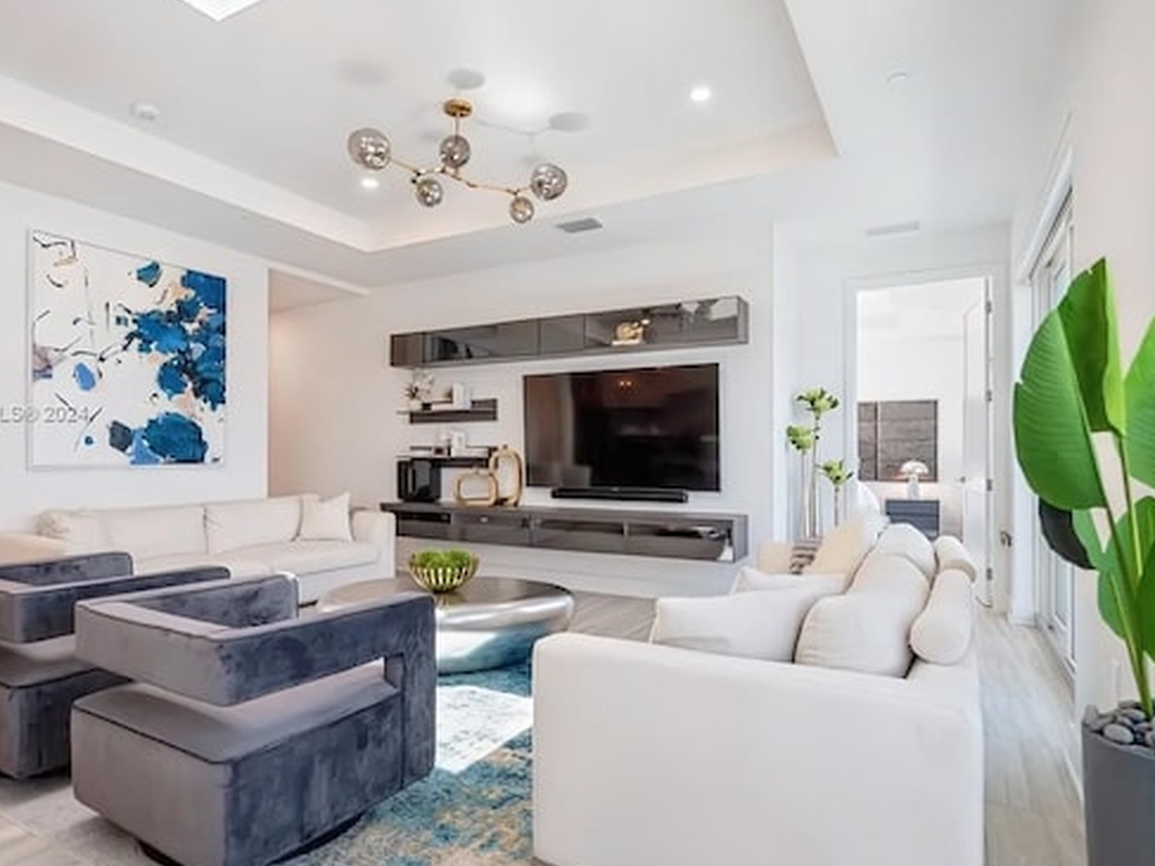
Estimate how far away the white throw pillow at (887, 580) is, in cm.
209.2
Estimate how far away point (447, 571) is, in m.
3.684
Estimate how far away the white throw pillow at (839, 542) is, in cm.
291.0
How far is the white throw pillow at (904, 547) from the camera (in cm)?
249.4
